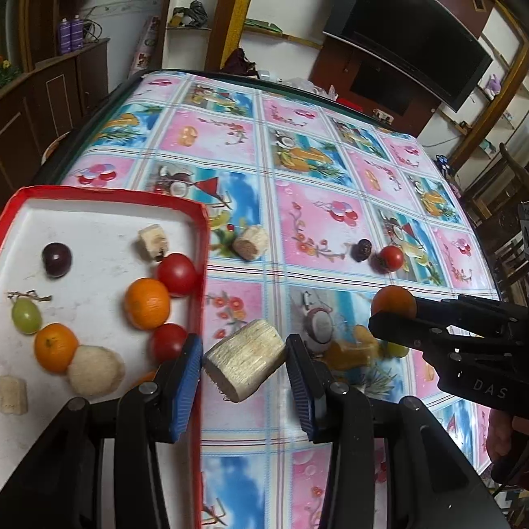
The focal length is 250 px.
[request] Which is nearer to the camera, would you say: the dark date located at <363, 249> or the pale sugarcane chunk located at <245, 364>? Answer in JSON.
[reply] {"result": "pale sugarcane chunk"}
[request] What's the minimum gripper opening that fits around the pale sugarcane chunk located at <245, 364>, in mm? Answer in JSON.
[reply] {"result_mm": 27}
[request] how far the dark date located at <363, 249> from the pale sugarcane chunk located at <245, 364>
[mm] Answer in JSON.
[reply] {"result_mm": 201}
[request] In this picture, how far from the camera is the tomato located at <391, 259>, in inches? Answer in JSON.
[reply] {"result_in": 9.4}
